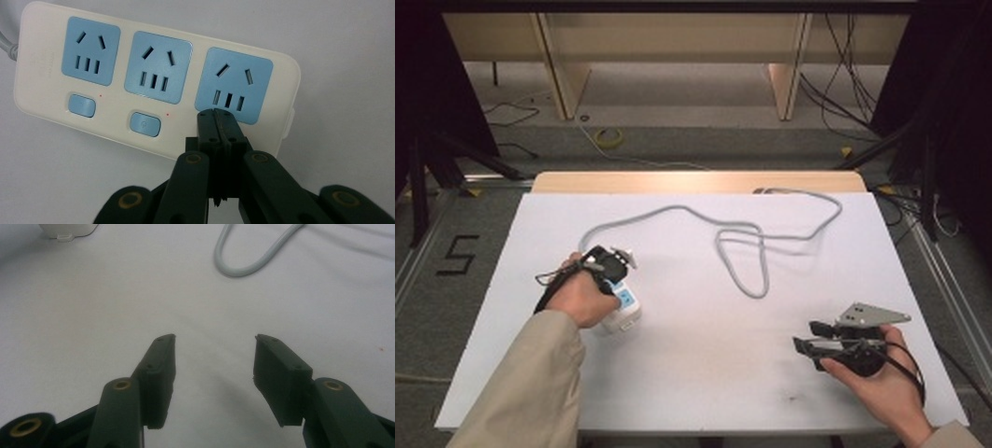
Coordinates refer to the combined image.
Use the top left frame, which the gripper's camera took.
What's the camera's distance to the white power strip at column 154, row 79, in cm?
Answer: 11.3 cm
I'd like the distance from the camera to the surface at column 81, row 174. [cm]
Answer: 16.1 cm
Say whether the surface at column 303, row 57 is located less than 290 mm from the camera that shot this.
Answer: Yes
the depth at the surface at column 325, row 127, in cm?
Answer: 12.9 cm
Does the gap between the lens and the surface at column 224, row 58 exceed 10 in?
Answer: No
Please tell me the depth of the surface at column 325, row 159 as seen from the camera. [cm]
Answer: 13.0 cm
